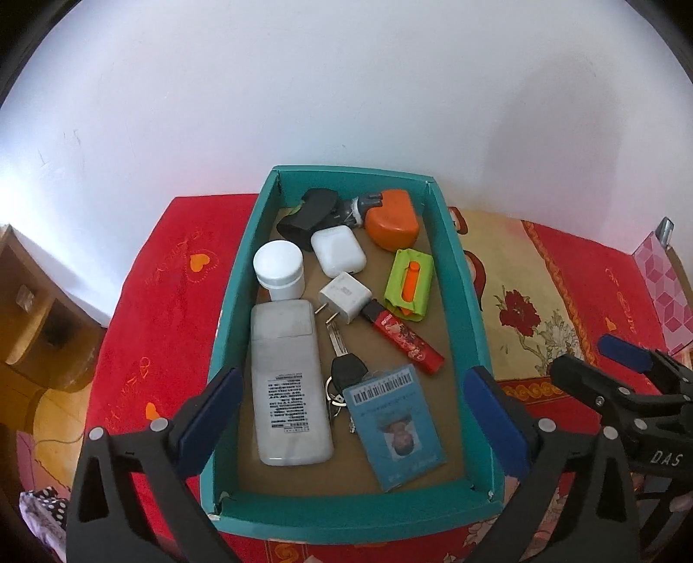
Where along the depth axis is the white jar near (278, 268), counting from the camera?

About 207 mm

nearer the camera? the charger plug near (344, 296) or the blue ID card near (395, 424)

The blue ID card

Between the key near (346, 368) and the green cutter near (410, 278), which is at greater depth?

The green cutter

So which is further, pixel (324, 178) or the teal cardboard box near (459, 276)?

Pixel (324, 178)

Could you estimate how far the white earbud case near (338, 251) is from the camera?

About 248 mm

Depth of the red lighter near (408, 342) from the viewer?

About 213 mm

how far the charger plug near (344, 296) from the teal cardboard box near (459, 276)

About 97 mm

